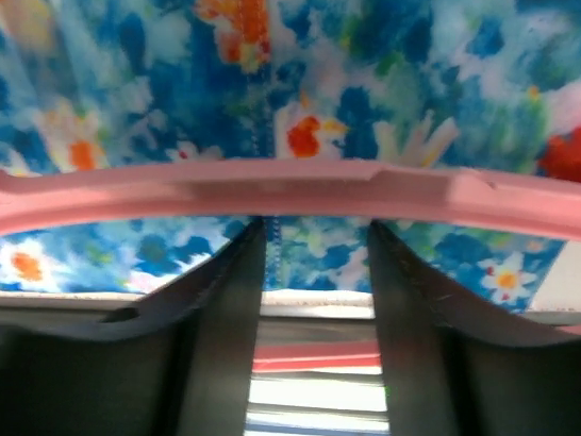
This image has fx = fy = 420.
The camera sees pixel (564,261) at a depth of 15 cm.
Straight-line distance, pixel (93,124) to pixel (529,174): 16 cm.
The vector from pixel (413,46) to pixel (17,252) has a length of 18 cm.
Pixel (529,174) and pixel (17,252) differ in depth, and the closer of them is pixel (529,174).
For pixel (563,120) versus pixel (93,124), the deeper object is pixel (93,124).
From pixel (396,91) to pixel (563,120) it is 6 cm.
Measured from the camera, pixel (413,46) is 13 cm away.
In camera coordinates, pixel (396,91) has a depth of 13 cm.
